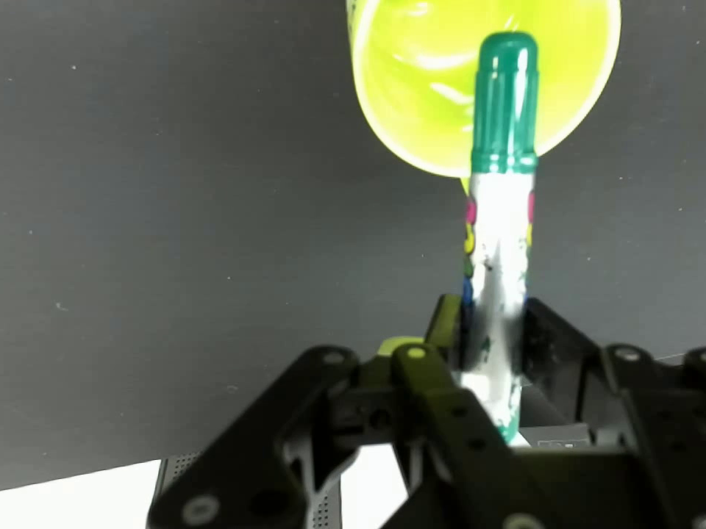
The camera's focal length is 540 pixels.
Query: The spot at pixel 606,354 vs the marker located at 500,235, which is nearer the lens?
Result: The spot at pixel 606,354 sits closer.
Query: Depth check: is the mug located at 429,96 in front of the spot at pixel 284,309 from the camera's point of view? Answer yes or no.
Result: Yes
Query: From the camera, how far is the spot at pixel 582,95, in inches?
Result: Estimated at 7.1 in.
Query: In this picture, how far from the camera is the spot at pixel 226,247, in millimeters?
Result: Estimated at 339 mm.
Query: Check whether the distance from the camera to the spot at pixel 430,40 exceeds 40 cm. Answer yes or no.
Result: No
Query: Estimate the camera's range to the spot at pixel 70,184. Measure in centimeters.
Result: Estimated at 30.5 cm.
